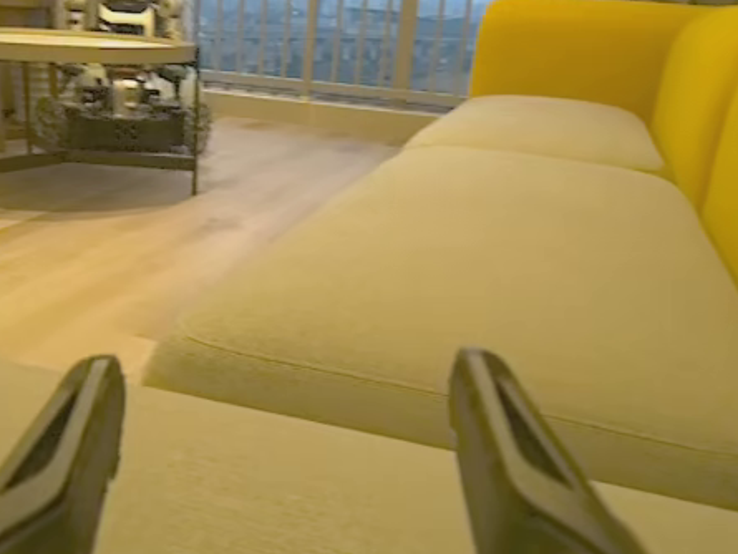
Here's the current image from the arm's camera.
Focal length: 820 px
The distance from the camera to the spot at (728,432) is 0.6 m.
The spot at (340,83) is more remote from the camera than the spot at (572,521) by 4.2 m.
The depth of the spot at (377,311) is 0.7 m.
The estimated depth of the spot at (208,233) from the camera is 2.2 m.
The distance of the spot at (75,170) from the spot at (305,151) is about 1.1 m.
Of the spot at (305,151) and the spot at (75,170), the one farther from the camera is the spot at (305,151).
